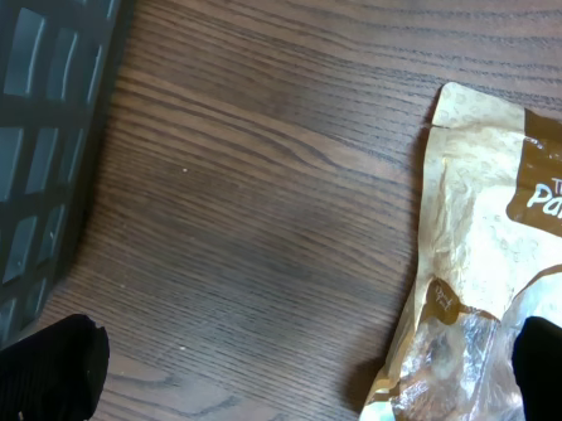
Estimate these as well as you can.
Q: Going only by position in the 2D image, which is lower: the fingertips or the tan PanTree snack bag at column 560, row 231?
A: The fingertips are lower in the 2D image.
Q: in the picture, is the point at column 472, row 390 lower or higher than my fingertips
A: The point at column 472, row 390 is lower in the picture.
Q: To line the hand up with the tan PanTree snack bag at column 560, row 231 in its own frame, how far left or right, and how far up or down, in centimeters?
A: The in-plane displacement from the gripper axis to the tan PanTree snack bag at column 560, row 231 amounts to 12.8 cm right and 2.9 cm down.
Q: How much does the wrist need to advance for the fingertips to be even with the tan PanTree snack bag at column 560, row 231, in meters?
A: Roughly 0.098 m ahead of the tips.
